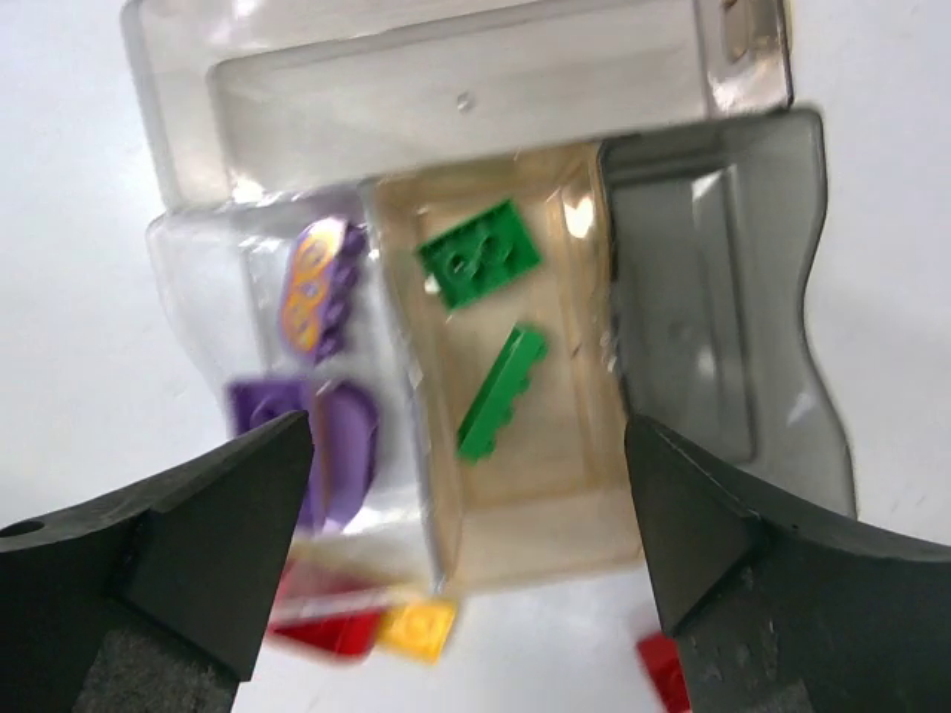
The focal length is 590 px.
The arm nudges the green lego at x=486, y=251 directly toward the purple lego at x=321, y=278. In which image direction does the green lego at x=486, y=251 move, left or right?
left
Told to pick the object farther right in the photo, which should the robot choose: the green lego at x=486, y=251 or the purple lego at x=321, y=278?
the green lego
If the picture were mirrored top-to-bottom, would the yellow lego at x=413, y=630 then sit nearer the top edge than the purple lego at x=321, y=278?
yes
